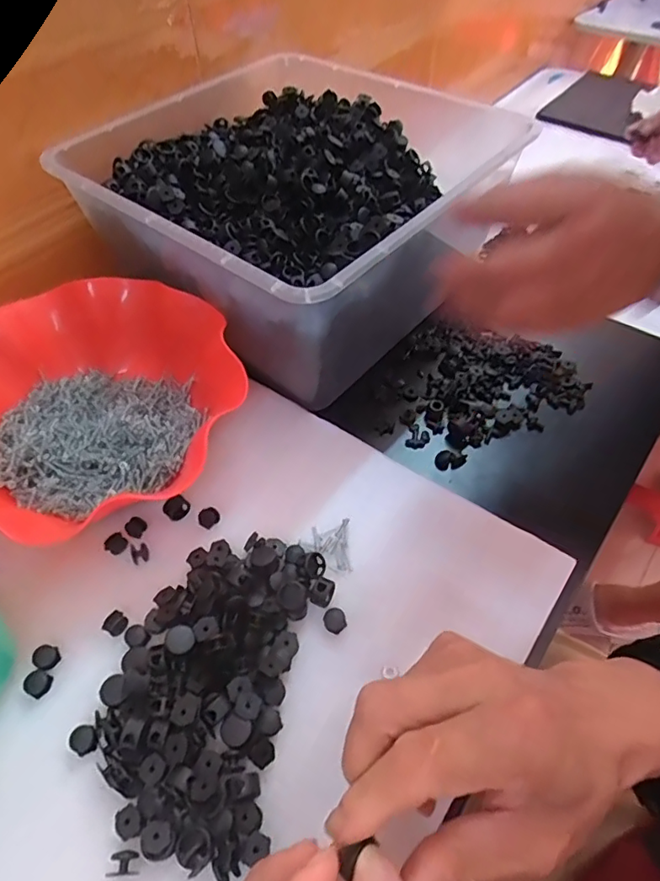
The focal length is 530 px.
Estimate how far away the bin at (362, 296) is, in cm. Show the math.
Edge pixels: (45, 151), (342, 393)
Physical size ≈ 34.1 cm
Apparent size = sqrt((342 - 45)^2 + (393 - 151)^2) = 383 px
Distance from the camera = focal length * physical size / apparent size = 530 * 34.1 / 383 = 47.2 cm
